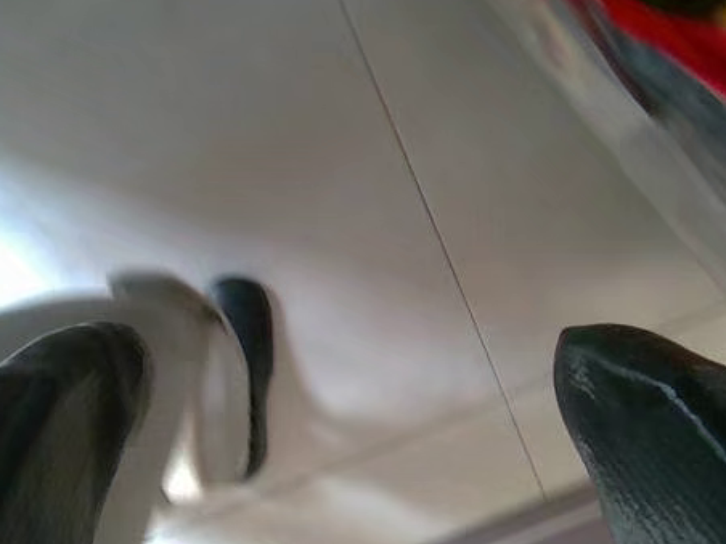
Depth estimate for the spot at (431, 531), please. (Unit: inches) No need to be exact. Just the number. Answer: 25
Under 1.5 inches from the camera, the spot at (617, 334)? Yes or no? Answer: no
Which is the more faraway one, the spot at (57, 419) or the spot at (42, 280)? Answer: spot at (42, 280)
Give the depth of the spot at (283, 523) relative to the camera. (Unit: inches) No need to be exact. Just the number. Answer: 25
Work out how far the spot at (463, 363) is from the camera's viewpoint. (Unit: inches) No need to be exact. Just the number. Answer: 25
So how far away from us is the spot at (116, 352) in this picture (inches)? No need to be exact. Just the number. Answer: 4
